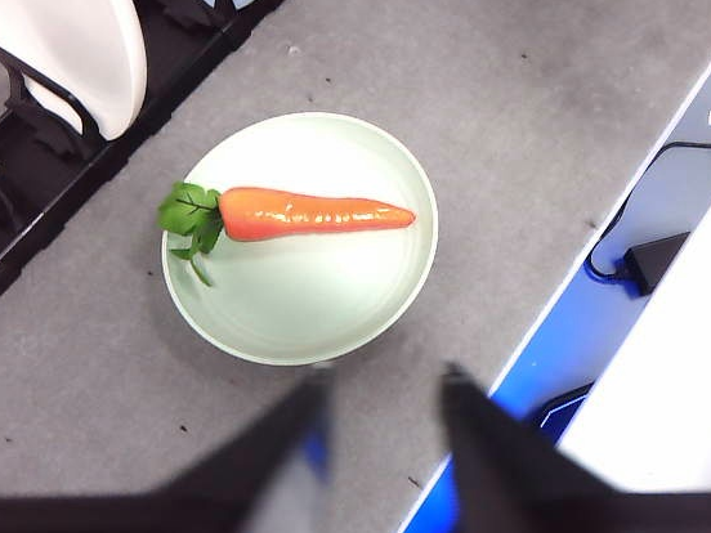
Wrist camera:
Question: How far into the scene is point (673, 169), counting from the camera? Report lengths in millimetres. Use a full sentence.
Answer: The depth of point (673, 169) is 1270 mm.

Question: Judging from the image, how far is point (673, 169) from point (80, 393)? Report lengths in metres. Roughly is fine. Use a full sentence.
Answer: Taking depth into account, point (673, 169) and point (80, 393) are 1.27 m apart.

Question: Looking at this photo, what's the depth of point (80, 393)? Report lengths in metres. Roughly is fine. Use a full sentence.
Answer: The range from the camera to point (80, 393) is 0.42 m.

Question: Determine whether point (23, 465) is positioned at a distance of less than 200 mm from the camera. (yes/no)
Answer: no

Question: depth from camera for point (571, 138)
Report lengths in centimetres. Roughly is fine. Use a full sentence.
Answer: The range from the camera to point (571, 138) is 45 cm.

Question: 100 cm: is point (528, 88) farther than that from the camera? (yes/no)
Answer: no

